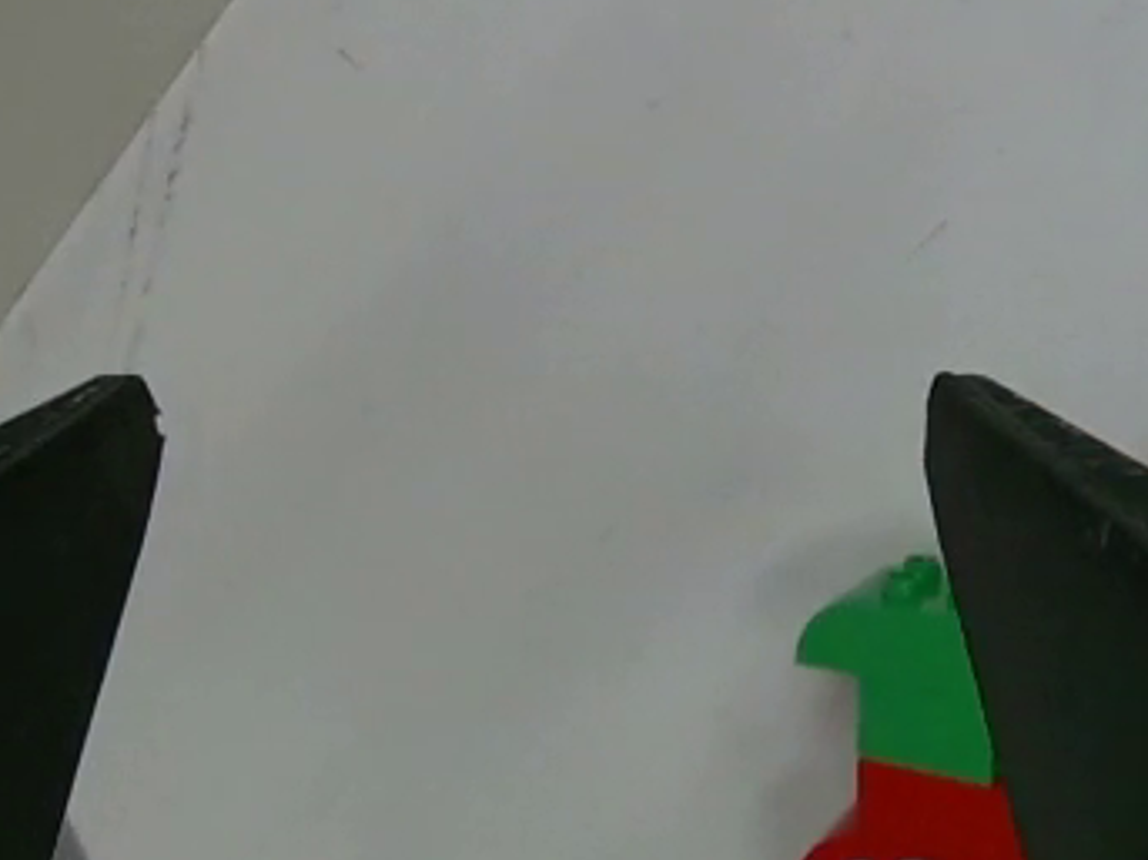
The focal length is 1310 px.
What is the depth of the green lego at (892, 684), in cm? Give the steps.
Real size: about 4.2 cm
Edge pixels: (862, 586), (919, 768)
Apparent size = sqrt((919 - 862)^2 + (768 - 586)^2) = 191 px
Depth = focal length * real size / apparent size = 1310 * 4.2 / 191 = 28.8 cm
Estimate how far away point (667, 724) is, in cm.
38.2
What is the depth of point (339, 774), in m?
0.443
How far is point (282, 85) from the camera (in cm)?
49.2
